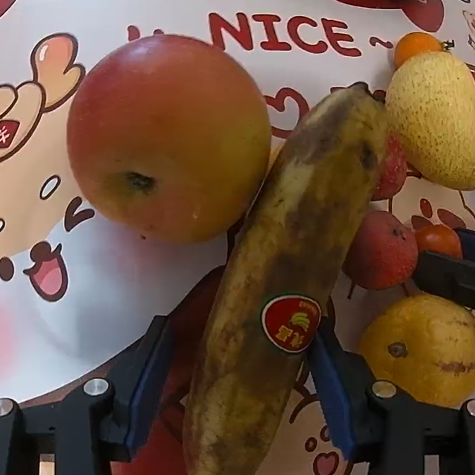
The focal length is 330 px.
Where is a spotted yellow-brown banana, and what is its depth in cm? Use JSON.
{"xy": [285, 254], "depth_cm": 9.3}
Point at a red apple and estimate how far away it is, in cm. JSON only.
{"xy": [167, 141], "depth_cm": 8.1}
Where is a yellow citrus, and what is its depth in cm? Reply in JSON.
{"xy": [423, 351], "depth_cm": 10.1}
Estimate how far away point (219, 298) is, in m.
0.106
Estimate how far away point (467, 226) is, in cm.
16.4
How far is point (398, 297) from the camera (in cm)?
14.7
